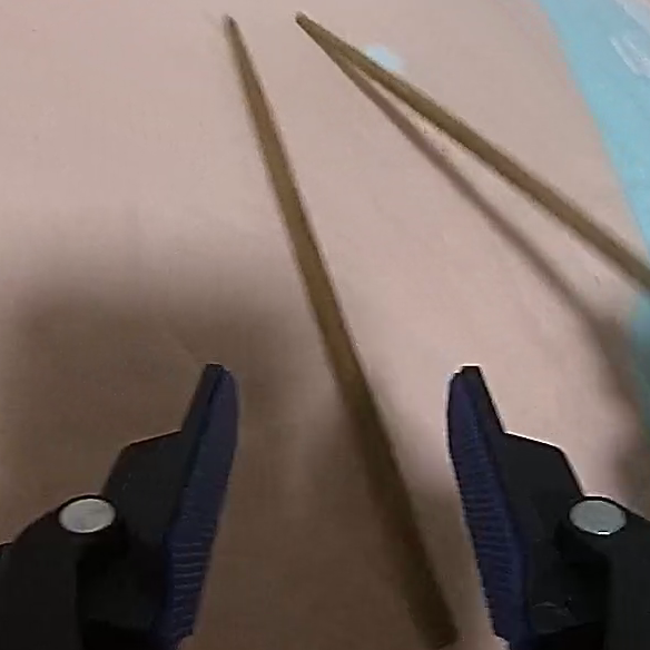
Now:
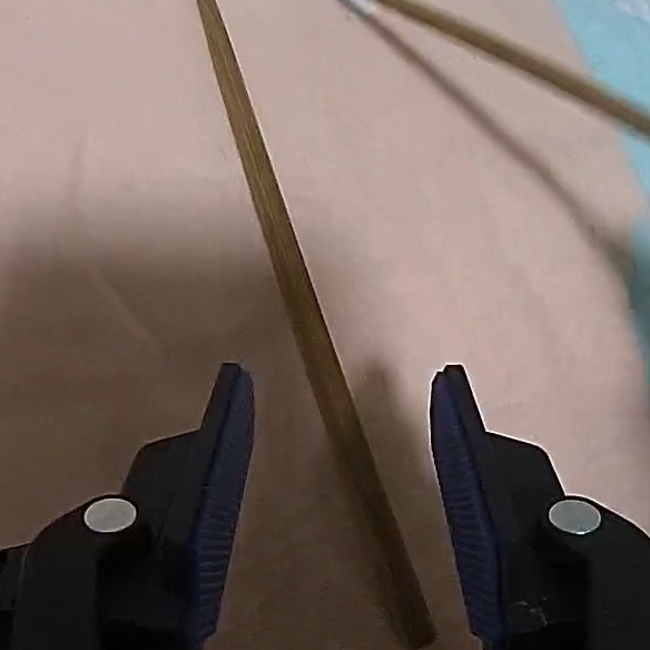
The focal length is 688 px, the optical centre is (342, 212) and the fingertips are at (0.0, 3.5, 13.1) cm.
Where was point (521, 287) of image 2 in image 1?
[534, 327]
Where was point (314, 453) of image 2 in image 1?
[347, 473]
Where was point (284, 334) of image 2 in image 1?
[323, 371]
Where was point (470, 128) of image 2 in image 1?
[488, 183]
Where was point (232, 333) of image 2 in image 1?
[274, 370]
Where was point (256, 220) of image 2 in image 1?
[296, 272]
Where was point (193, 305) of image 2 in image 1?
[242, 347]
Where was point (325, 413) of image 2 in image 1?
[358, 440]
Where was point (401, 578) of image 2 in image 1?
[425, 582]
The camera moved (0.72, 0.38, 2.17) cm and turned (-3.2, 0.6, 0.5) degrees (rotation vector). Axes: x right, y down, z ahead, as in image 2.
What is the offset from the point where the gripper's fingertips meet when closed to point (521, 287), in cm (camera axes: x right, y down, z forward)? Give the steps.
Match in image 1: (534, 327)
Lens distortion: small
Without the rotation = (534, 327) rotated by (3.2, -0.6, -0.5) degrees = (526, 286)
Disparity in x = 526 - 521 = 5 px, too small to triangulate
Estimated depth: about 19.0 cm
Right of the camera: about 5.1 cm
Down from the camera: about 2.1 cm
From the fingertips = (right, down, depth) - fingertips = (5.1, 2.1, 19.0) - (0.0, 3.5, 13.1) = (5.1, -1.4, 5.9) cm
Between the fingers? no
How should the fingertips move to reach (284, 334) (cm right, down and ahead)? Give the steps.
Match in image 1: (323, 371)
Lens distortion: small
Without the rotation = (323, 371) rotated by (3.2, -0.6, -0.5) degrees = (317, 331)
Disparity in x = 317 - 284 = 33 px
Pixels from centre = 317 - 342 = -25 px
Depth = (focal length * move right - pixels from centre * move ahead) / disparity = (688 * 0.72 - (-25) * 2.17) / 33 = (495.36 - (-54.25)) / 33 = 549.61 / 33 = 16.7 cm
Right of the camera = (x - centre x) * depth / focal length = (284 - 342) * 16.7 / 688 = -1.4 cm
Down from the camera = (y - centre y) * depth / focal length = (334 - 212) * 16.7 / 688 = 3.0 cm
From the fingertips = (right, down, depth) - fingertips = (-1.4, 3.0, 16.7) - (0.0, 3.5, 13.1) = (-1.4, -0.5, 3.6) cm
Between the fingers? no
